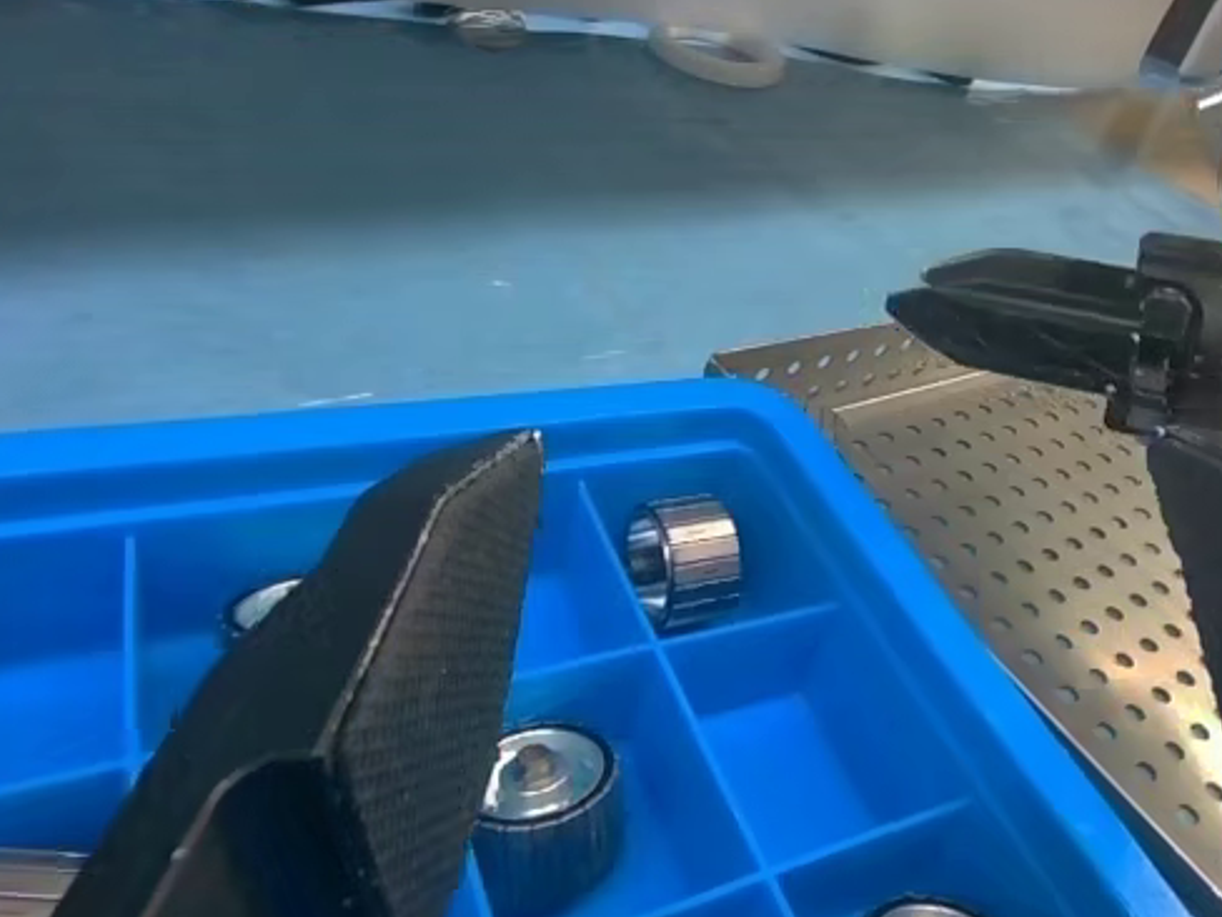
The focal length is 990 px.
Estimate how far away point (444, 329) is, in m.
0.36
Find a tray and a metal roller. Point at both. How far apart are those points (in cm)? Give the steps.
Tray: pixel (830, 755), depth ≈ 24.2 cm
Metal roller: pixel (547, 843), depth ≈ 19.0 cm
Offset across the image ≈ 6.0 cm
Depth offset = 24.2 - 19.0 = 5.2 cm
Total distance = sqrt(offset across the image^2 + depth offset^2) = sqrt(6.0^2 + 5.2^2) = 7.9 cm
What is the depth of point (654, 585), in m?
0.26
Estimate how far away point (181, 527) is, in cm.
21.4
